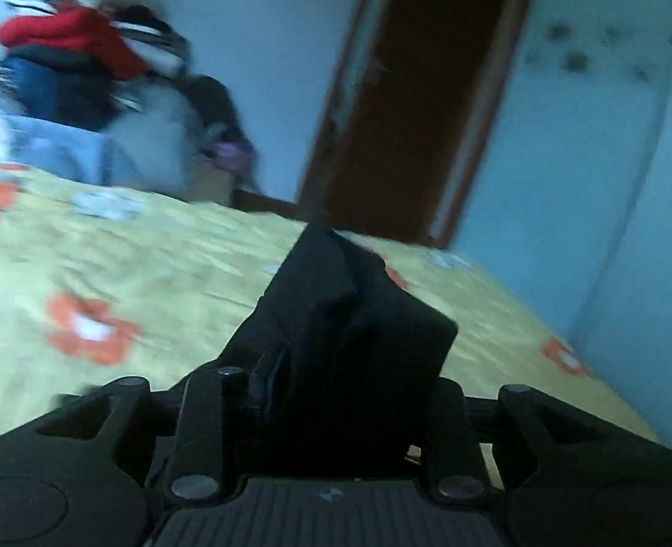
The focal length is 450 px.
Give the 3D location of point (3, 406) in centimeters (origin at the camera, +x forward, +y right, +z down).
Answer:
(25.5, -23.9, 10.0)

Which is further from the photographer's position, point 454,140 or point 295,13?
point 454,140

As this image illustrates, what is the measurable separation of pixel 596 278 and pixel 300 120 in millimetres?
1931

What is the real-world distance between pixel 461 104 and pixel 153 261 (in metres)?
2.311

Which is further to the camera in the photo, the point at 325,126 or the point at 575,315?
the point at 325,126

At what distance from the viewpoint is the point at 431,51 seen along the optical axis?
2.208 m

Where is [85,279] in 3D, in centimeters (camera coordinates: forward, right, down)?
(43.4, -26.6, 0.9)

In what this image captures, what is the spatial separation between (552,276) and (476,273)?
414 mm

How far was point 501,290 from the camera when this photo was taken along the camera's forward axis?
2.563 feet

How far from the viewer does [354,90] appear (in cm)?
226.4

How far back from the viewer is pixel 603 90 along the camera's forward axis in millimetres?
986

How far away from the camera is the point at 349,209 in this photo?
2.481 metres

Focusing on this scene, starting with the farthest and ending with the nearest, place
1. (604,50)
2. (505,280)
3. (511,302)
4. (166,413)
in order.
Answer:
(505,280), (604,50), (511,302), (166,413)

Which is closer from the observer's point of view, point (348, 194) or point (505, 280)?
point (505, 280)

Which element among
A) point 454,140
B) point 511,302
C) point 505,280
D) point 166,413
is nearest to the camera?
point 166,413

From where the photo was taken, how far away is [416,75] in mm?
2256

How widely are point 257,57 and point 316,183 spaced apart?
2.574ft

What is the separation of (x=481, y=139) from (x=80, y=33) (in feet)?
5.208

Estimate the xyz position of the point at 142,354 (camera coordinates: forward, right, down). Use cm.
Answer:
(37.0, -16.9, 7.2)

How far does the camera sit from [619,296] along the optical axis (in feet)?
2.815

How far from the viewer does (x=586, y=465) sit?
0.208 feet

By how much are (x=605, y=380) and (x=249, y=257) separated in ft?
2.563

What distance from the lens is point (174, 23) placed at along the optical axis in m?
2.058
